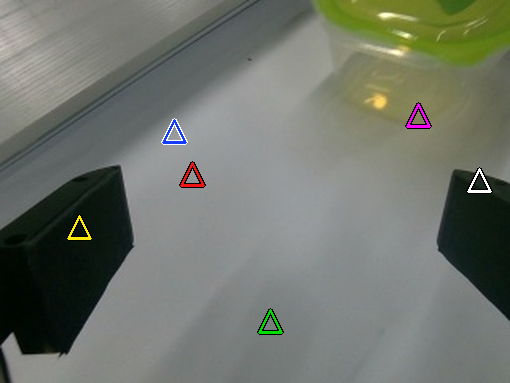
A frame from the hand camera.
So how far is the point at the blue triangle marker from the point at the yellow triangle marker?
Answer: 126 millimetres
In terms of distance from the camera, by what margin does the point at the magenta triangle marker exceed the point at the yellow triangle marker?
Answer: 113 millimetres
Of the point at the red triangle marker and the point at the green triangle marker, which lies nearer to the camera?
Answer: the point at the green triangle marker
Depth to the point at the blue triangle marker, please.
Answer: 194 millimetres
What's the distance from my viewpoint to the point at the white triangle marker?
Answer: 81 millimetres
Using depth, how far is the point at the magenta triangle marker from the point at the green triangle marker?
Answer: 136 millimetres
